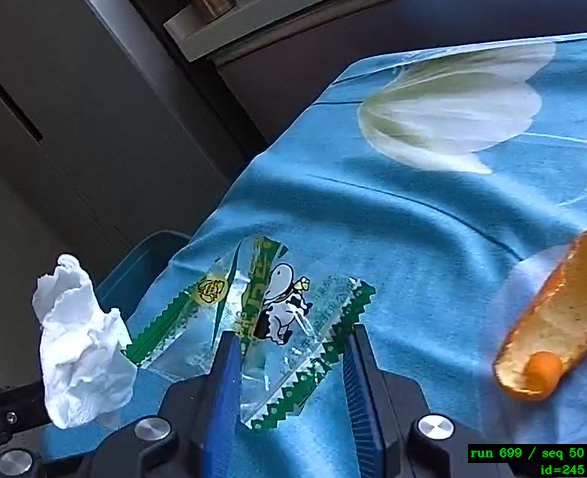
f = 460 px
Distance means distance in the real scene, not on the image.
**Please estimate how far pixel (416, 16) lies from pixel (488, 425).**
Straight line: 21.0 inches.

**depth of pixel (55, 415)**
Around 5.0 inches.

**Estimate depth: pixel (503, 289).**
About 7.2 inches.

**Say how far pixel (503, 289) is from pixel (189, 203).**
It's about 32.2 inches.

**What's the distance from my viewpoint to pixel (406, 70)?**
Around 14.2 inches.

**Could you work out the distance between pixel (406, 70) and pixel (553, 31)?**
Best guess: 10.7 inches.

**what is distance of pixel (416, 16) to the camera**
21.0 inches or so.

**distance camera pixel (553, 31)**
Around 18.0 inches.

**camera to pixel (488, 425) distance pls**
The depth is 5.8 inches.

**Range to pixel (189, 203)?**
About 36.8 inches.

